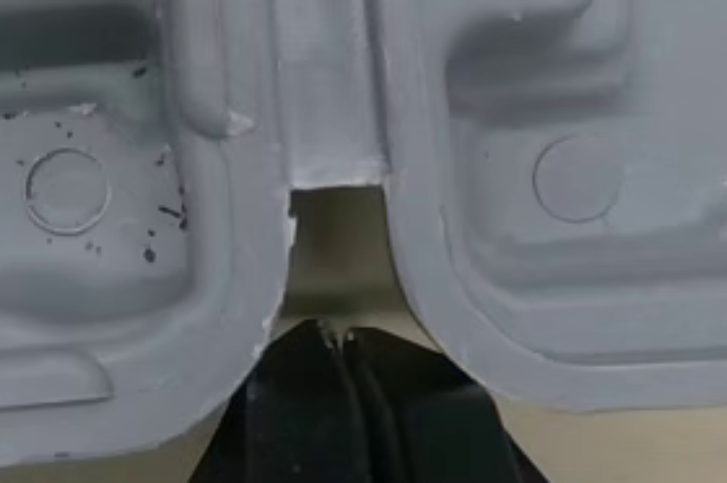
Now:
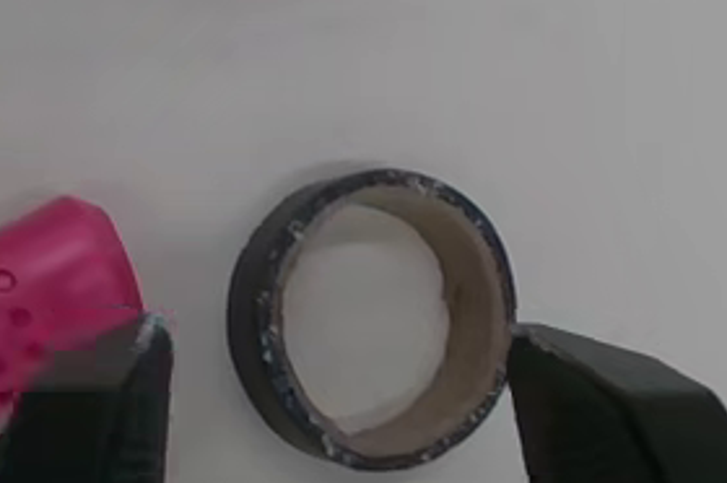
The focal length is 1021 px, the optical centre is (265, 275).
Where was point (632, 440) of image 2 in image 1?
on the gripper
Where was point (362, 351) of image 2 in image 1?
out of view
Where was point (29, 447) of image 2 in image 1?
on the gripper
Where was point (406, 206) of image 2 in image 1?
out of view
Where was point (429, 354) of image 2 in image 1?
out of view
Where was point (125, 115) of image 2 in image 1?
out of view
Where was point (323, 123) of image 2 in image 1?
out of view
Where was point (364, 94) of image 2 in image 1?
out of view
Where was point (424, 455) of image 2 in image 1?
out of view
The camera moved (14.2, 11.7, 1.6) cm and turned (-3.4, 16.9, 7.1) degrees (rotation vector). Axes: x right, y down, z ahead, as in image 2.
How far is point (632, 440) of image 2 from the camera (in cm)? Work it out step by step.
Match in image 1: it moves with the camera, so can't triangulate
Depth ≈ 7.3 cm
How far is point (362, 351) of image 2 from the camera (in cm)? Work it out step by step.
Match in image 1: out of view, so can't triangulate
Depth ≈ 14.8 cm
